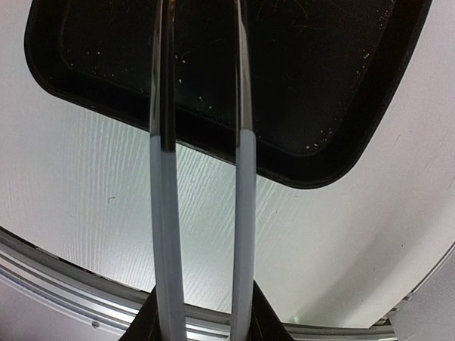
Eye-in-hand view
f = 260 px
Question: Calculate the end-effector-frame translation, excluding approach, that aligns the gripper with the black tray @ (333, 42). (in centimetres)
Answer: Right 8.4 centimeters, up 9.3 centimeters.

Question: remaining end effector advance to the black tray in centimetres?
Answer: 10.3 centimeters.

